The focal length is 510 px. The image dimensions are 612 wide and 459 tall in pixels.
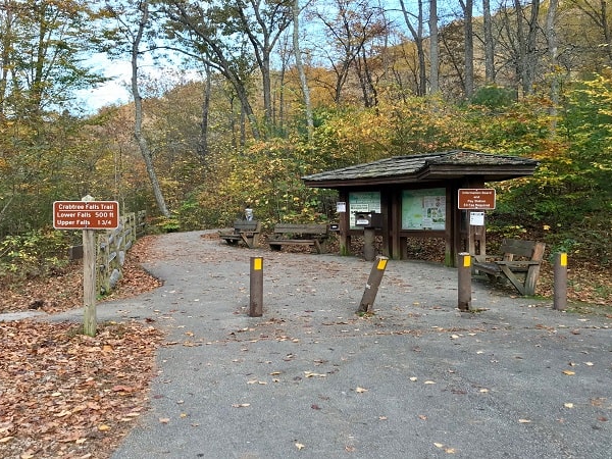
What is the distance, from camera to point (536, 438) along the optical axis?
147 inches

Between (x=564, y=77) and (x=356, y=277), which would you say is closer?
(x=356, y=277)

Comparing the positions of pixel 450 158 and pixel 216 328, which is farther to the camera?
pixel 450 158

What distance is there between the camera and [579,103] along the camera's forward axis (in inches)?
610

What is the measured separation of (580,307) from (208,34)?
24.7 m

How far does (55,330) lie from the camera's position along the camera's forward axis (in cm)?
701

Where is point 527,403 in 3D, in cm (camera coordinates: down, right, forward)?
(149, 190, 439)

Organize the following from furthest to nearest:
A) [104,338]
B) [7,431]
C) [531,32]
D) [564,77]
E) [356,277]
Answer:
1. [531,32]
2. [564,77]
3. [356,277]
4. [104,338]
5. [7,431]

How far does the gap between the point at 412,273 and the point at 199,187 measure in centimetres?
2177

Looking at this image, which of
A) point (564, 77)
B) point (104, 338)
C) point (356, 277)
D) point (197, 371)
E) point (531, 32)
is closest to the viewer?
point (197, 371)

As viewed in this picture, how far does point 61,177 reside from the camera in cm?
1575

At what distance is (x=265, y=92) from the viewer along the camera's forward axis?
26.1m

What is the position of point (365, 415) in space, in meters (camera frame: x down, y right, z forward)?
(1.52, 0.49, 4.16)

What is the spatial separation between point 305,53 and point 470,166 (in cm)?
2144

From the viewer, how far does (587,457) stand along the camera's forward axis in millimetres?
3455

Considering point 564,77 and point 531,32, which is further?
point 531,32

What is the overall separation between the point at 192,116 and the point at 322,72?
1057 cm

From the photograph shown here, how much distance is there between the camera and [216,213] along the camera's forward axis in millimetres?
29498

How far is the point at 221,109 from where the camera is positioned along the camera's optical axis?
39711 millimetres

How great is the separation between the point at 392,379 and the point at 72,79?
20.1 metres

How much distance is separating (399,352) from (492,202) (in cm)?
474

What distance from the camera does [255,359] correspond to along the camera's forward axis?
571 centimetres

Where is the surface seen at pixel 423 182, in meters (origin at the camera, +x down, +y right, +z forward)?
(-1.19, 2.96, 12.88)
